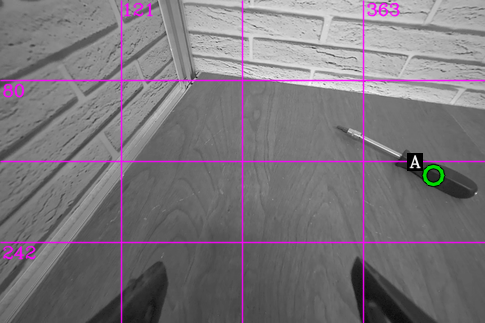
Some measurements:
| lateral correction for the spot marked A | right |
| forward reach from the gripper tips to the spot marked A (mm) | 150 |
